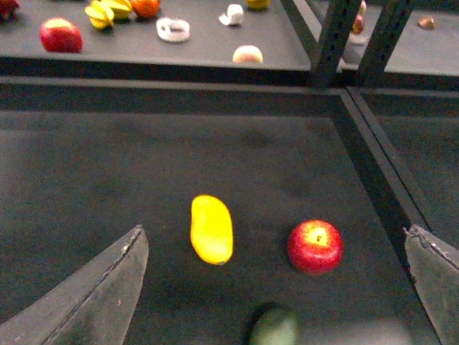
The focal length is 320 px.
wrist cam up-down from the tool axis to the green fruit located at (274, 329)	down 295 mm
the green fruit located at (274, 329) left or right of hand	right
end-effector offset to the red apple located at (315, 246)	right 91 mm; down 255 mm; forward 250 mm
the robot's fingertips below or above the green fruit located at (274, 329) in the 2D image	above
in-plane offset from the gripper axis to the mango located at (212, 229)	left 57 mm; down 242 mm
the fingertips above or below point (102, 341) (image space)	above
